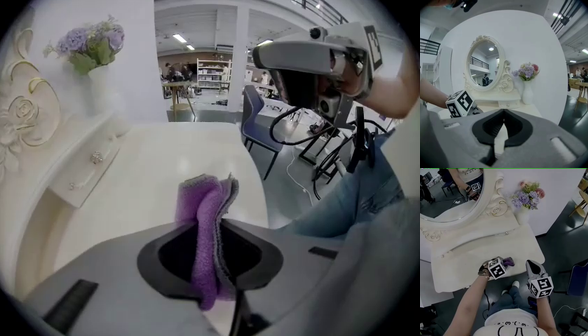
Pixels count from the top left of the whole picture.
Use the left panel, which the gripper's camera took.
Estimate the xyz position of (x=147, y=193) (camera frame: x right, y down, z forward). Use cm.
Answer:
(-9.7, 4.0, 14.7)

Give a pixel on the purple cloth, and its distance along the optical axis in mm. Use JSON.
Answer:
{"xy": [207, 224], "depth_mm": 95}

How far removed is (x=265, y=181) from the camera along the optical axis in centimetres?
112.0

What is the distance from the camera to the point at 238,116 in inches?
94.95

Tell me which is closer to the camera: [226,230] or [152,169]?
[226,230]

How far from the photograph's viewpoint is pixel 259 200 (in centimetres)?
14.7

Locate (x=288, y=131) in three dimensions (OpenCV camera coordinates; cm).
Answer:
(188.6, -86.4, 212.4)

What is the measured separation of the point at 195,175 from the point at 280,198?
116.3 centimetres

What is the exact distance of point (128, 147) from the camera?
21.8cm

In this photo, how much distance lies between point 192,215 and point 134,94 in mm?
587

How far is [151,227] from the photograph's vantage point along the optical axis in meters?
0.116

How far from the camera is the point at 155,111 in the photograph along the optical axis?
0.606 meters

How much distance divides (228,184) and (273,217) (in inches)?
40.77

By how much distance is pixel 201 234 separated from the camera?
90 millimetres

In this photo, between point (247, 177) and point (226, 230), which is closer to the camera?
point (226, 230)

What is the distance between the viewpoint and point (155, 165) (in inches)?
7.23

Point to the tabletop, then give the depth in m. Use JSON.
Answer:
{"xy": [158, 168], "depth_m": 0.180}

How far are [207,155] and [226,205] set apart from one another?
116 mm
